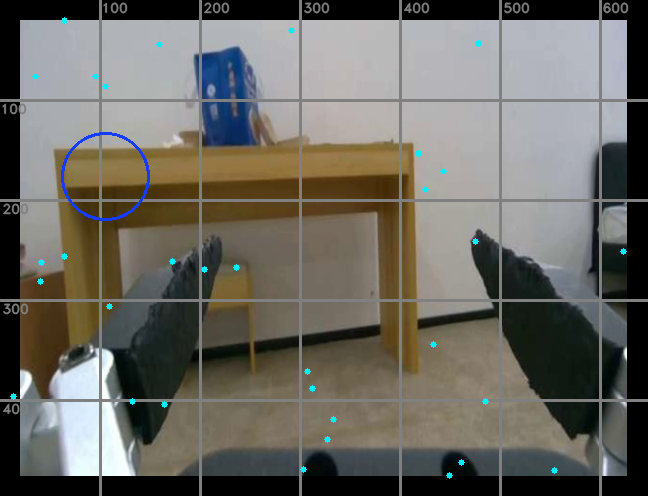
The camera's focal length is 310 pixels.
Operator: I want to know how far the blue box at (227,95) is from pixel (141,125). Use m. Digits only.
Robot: 0.60
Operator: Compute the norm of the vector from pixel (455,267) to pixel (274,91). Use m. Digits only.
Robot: 1.30
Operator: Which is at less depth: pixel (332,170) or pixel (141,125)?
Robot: pixel (332,170)
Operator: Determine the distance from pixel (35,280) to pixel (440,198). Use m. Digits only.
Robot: 1.93
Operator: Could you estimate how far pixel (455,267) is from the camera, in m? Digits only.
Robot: 1.87
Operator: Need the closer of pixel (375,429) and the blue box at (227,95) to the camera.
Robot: pixel (375,429)
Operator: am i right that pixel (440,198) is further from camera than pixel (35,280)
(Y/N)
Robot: Y
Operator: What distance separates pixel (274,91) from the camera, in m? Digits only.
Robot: 1.63
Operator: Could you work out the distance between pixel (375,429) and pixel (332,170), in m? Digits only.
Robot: 0.77
